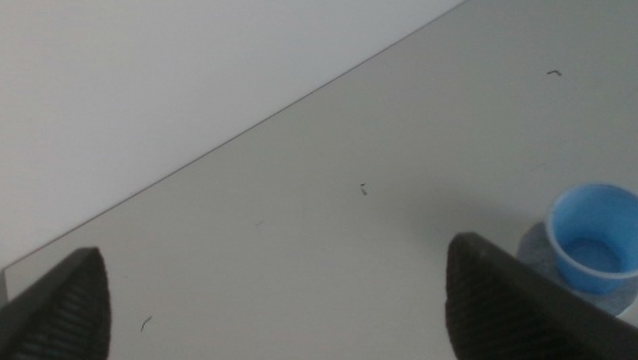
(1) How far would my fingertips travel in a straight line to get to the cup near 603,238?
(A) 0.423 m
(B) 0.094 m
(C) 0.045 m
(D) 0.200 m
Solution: A
